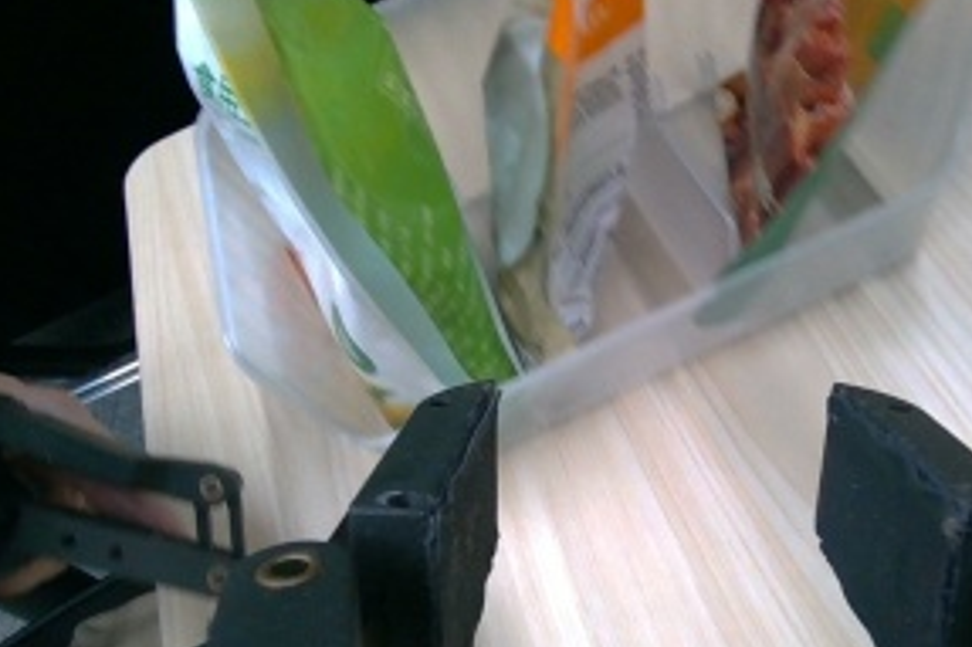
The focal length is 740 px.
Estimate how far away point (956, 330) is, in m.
0.259
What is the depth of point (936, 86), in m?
0.246
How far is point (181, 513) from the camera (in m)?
0.188
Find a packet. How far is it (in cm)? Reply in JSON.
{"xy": [567, 76], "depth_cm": 21.8}
